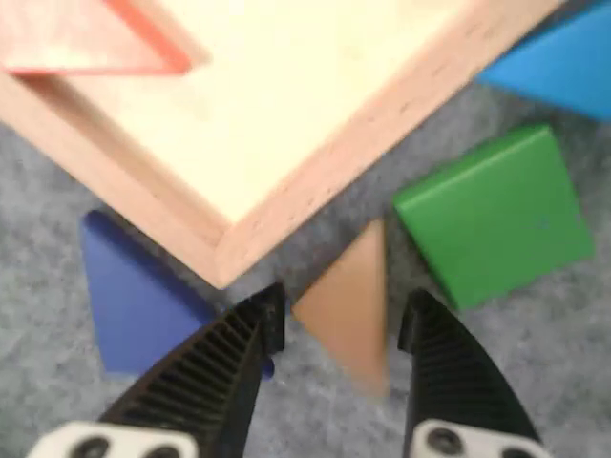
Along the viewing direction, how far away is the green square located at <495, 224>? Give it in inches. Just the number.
3.8
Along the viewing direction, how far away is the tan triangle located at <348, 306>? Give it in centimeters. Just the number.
10.7
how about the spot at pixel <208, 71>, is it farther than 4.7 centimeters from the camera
Yes.
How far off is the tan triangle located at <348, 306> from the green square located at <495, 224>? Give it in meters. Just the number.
0.039
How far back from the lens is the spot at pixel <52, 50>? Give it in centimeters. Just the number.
8.7
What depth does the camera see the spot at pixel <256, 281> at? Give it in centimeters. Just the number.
12.0
